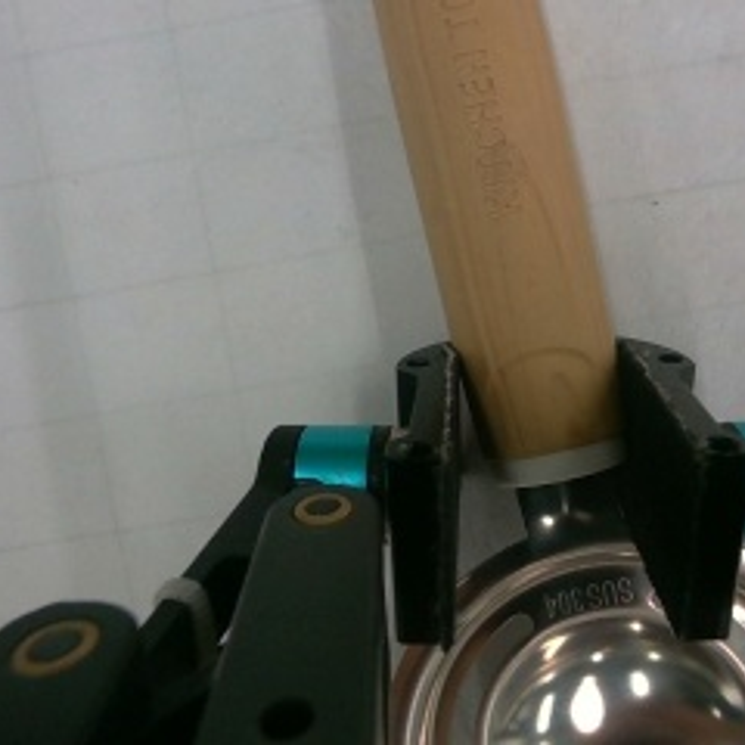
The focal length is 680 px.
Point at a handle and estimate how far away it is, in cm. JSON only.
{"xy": [495, 166], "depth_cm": 8.1}
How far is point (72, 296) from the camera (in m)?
0.111
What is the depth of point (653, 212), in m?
0.109
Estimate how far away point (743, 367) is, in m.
0.110
